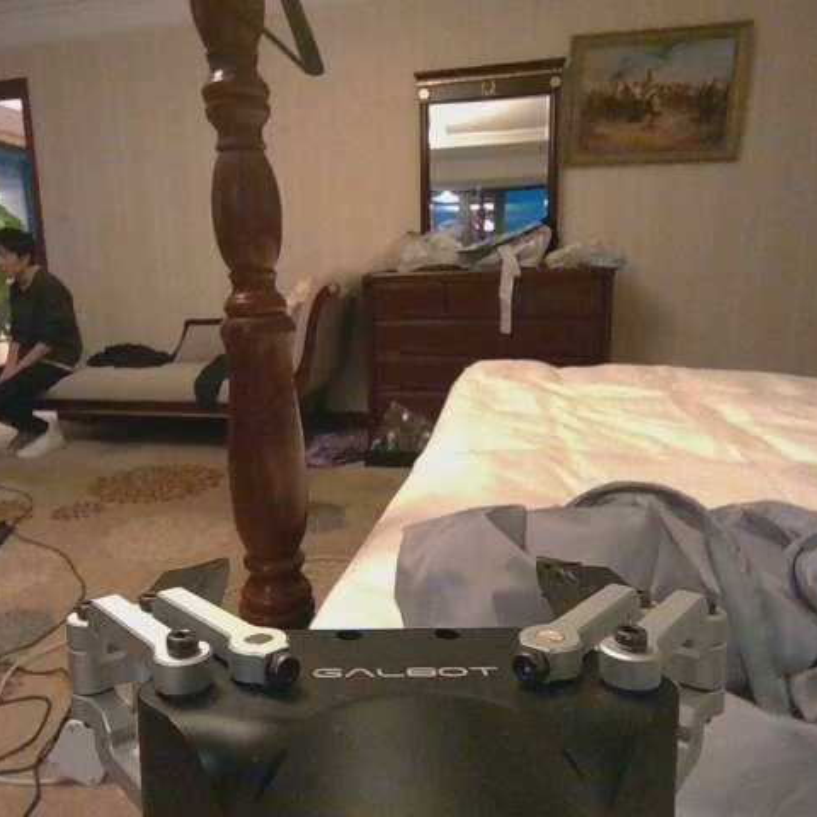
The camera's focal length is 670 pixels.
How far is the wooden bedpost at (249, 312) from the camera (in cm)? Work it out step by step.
Real size ≈ 7.0 cm
Edge pixels: (225, 315), (284, 310)
Size in the image = √((284 − 225)² + (315 − 310)²) = 59 px
Depth = focal length × real size / size in the image = 670 × 7.0 / 59 = 79.5 cm
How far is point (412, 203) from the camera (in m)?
3.696
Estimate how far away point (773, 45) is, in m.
3.174
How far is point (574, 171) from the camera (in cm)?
348.0
